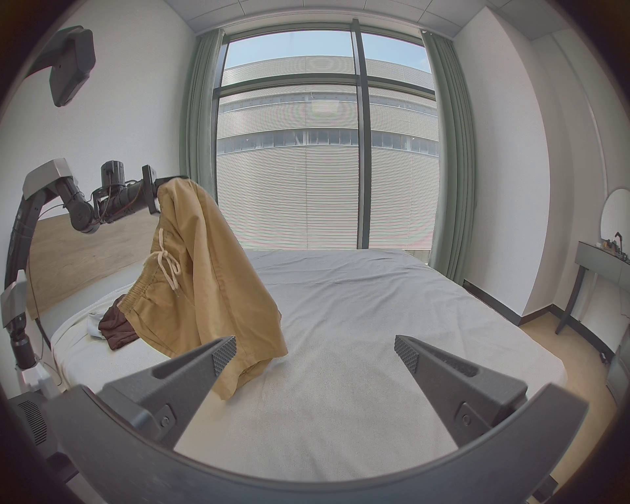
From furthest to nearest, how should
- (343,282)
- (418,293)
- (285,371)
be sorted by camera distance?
(343,282) → (418,293) → (285,371)

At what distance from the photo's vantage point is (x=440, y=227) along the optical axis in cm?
132.9

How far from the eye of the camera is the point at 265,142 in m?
1.381

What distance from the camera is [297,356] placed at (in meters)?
0.406

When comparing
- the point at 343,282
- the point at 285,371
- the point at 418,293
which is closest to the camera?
the point at 285,371

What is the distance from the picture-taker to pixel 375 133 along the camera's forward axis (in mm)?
1273

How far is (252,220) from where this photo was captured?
5.129 feet

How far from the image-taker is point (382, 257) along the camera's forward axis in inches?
47.71

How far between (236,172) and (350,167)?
3.551 ft

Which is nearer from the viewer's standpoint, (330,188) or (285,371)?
(285,371)

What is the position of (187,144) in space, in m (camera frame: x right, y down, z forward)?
(-1.187, -1.001, 1.179)

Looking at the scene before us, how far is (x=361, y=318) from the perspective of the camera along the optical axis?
1.825 ft

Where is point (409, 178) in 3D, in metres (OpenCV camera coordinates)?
(0.870, -0.672, 1.362)

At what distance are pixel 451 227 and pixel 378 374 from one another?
1.573 m

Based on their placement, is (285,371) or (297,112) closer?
(285,371)

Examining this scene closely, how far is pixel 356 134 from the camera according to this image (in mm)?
1367

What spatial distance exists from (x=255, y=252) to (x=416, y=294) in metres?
1.215

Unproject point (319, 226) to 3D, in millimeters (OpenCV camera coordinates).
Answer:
(46, -241, 1589)

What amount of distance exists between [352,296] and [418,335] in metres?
0.314

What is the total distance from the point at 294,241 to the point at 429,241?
134.9cm

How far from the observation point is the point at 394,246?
151.4 cm

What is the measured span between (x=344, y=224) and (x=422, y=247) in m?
0.819
